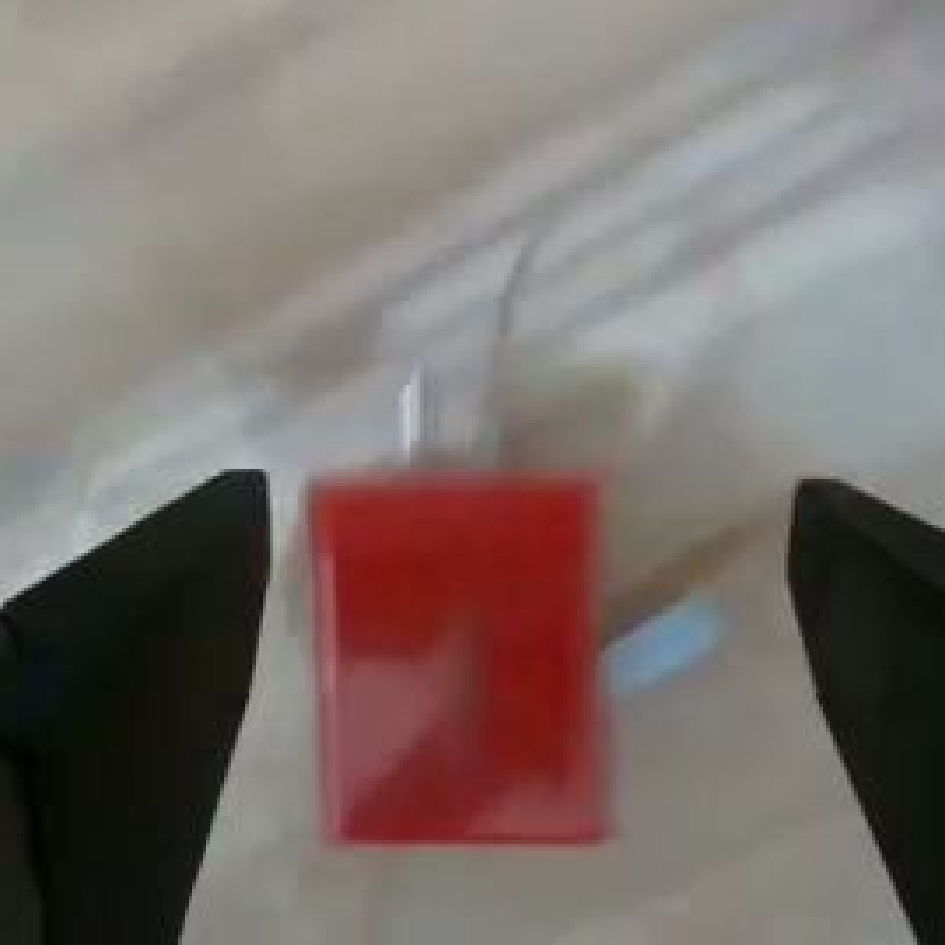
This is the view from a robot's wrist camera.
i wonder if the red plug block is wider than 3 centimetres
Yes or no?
Yes.
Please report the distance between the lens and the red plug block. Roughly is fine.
17 centimetres.
